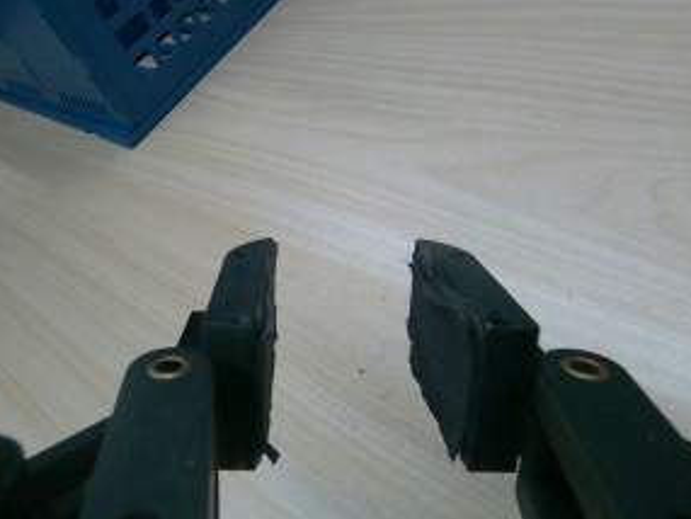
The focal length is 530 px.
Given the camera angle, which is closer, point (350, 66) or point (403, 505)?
point (403, 505)

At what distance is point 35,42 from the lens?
266mm

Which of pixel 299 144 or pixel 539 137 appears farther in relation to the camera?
pixel 299 144

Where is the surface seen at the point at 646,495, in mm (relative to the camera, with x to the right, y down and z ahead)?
(29, 23, 54)

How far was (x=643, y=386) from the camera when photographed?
149 millimetres

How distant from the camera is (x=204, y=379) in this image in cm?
6.9

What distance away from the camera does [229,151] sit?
26.2 cm

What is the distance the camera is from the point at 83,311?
22.5 cm

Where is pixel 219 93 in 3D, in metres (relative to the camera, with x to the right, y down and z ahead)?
(-0.073, -0.096, 0.297)

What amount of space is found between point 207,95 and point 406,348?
0.661ft

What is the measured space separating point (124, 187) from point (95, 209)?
0.019 metres

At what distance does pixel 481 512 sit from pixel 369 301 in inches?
2.92

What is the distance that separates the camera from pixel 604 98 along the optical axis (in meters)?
0.213

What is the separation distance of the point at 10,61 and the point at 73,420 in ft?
0.811

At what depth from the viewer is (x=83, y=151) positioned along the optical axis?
0.998 ft

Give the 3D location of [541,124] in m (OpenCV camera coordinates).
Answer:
(0.077, -0.053, 0.214)

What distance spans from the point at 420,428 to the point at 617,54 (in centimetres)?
17.4

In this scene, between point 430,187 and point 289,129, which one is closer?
point 430,187

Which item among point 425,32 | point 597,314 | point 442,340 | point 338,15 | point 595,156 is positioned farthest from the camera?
point 338,15

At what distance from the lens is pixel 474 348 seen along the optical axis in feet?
0.252

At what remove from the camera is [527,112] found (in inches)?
8.66

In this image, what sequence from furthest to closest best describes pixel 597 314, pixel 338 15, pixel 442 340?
pixel 338 15 → pixel 597 314 → pixel 442 340
